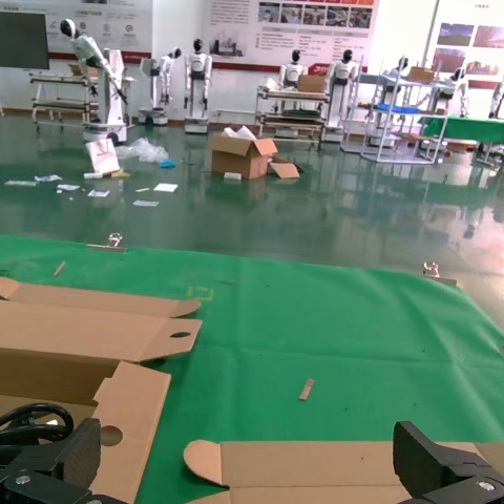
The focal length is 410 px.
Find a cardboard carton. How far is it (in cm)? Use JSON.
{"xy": [243, 156], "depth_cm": 414.3}
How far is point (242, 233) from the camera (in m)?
3.059
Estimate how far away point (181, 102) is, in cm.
643.1
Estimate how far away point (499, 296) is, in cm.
239.6
